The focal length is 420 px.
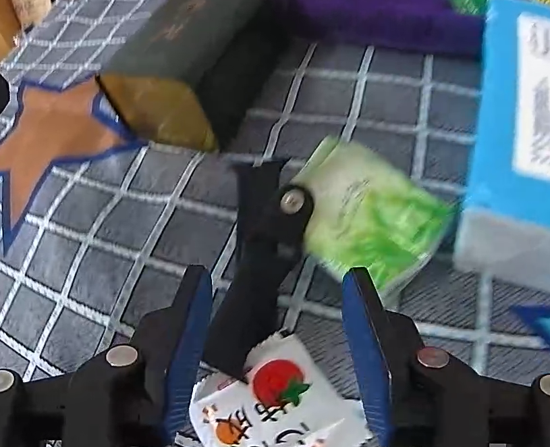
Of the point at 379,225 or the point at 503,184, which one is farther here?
the point at 379,225

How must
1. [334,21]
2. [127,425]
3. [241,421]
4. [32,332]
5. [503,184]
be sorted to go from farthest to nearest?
[334,21] → [32,332] → [241,421] → [503,184] → [127,425]

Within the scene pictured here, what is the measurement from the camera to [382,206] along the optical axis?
0.180 metres

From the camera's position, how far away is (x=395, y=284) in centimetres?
16.7

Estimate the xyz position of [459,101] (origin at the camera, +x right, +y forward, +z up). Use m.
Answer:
(0.115, 0.232, 0.073)

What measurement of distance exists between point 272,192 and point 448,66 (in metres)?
0.155

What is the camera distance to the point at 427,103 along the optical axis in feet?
0.773

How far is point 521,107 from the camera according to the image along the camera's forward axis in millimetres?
152

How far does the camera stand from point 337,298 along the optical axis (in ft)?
0.618

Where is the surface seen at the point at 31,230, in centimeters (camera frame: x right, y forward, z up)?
(-16.2, 24.4, -0.9)

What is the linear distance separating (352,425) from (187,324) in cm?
10.3

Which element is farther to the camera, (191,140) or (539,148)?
(191,140)

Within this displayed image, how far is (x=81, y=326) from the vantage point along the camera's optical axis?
0.205m

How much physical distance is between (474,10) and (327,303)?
0.242m

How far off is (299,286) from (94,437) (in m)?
0.144

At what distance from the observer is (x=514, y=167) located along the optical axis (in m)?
0.140

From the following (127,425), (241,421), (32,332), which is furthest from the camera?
(32,332)

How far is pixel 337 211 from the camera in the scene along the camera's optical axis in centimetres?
18.5

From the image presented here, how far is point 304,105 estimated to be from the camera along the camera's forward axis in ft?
0.835

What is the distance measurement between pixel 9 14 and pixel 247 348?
963mm

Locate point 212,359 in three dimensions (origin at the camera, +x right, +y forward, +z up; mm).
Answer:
(-27, 174, -60)

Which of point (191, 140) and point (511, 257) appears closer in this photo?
point (511, 257)

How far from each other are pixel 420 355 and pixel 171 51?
0.201m
